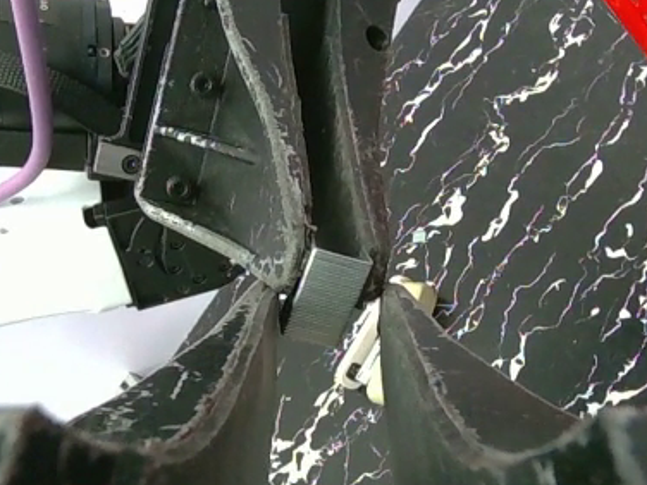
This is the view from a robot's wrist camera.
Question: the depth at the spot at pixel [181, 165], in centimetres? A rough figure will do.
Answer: About 19 centimetres.

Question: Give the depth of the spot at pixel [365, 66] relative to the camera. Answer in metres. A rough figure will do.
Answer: It's 0.18 metres away.

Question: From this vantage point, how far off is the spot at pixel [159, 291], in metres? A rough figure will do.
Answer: Estimated at 0.32 metres.

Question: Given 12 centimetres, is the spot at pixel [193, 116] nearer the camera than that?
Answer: no

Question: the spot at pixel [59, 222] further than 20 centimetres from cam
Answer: yes

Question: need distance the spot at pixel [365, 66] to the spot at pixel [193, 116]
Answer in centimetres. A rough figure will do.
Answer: Close to 5 centimetres.

